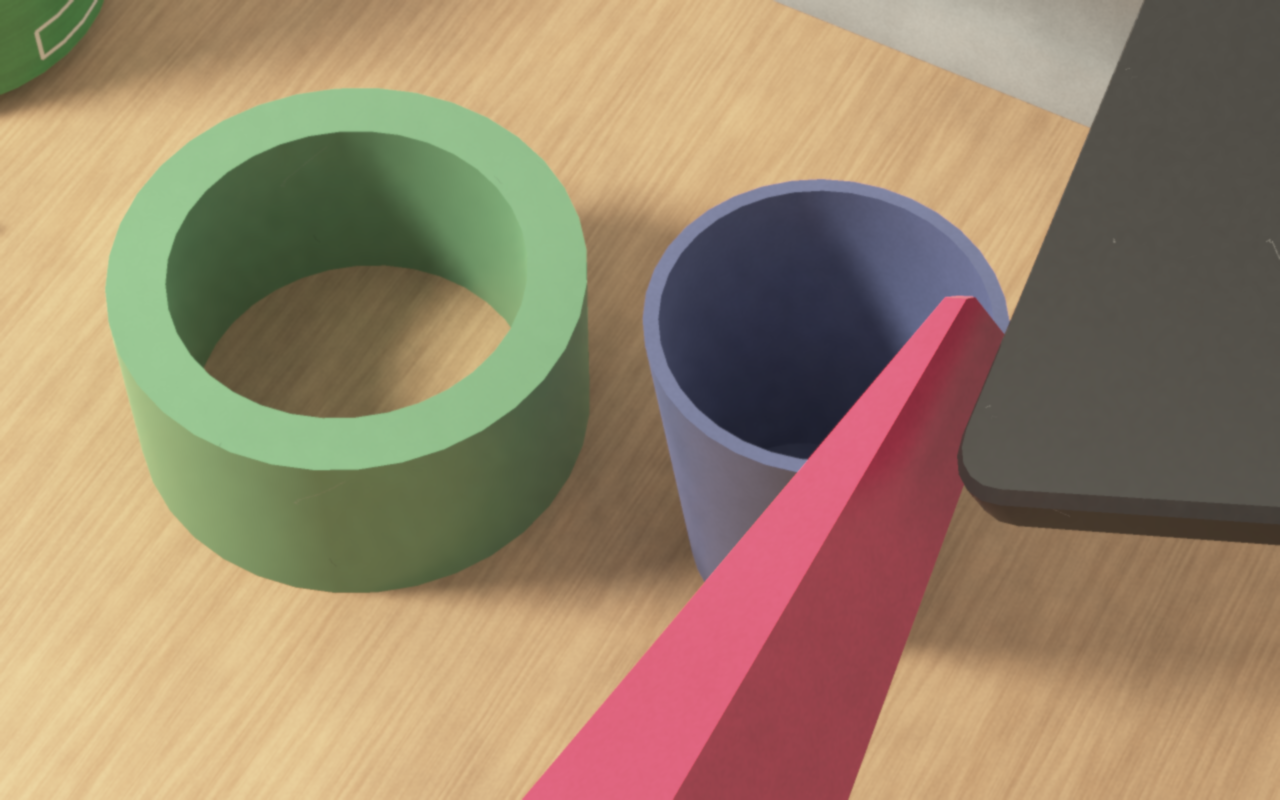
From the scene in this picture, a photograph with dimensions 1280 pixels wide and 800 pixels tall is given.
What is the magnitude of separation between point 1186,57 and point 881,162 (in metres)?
0.281

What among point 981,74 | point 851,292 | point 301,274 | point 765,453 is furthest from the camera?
point 981,74

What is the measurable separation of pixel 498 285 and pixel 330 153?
4.9 centimetres

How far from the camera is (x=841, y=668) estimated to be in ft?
1.170

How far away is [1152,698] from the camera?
1.889 ft

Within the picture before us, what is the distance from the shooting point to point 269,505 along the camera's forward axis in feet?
1.854

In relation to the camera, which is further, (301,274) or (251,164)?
(301,274)

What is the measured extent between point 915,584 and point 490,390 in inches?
8.18

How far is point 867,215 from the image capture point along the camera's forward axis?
55.5 centimetres

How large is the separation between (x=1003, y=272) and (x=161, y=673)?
213 mm

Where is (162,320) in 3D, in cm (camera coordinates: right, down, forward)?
(-9.9, -1.6, 57.2)

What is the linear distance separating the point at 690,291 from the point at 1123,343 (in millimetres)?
206

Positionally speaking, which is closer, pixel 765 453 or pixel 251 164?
pixel 765 453

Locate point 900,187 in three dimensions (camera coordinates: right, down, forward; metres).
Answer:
(0.062, -0.050, 0.654)

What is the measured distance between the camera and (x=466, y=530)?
582mm

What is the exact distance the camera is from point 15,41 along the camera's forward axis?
2.140ft

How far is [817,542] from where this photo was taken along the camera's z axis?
13.88 inches

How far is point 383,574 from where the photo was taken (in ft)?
1.918

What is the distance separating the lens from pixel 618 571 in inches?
23.35

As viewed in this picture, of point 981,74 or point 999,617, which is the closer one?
point 999,617

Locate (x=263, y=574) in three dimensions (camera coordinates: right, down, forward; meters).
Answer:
(-0.081, 0.037, 0.591)

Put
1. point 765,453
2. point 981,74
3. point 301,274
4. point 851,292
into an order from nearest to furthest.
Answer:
point 765,453
point 851,292
point 301,274
point 981,74

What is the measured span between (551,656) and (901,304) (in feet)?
0.342
